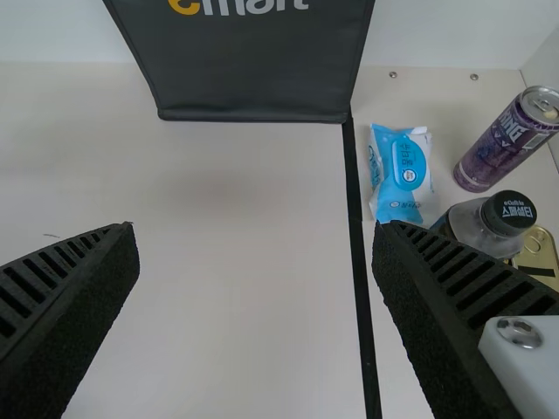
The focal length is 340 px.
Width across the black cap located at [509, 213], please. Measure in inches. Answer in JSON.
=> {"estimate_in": 1.6}
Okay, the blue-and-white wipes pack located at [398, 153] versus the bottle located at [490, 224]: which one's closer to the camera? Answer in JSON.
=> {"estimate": "bottle"}
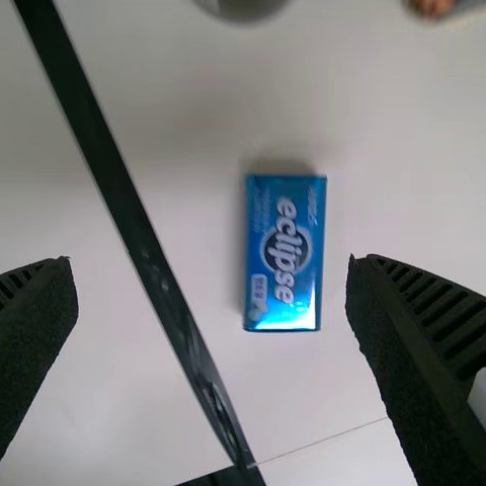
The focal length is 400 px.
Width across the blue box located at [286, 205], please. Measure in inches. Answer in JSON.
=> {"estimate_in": 1.4}
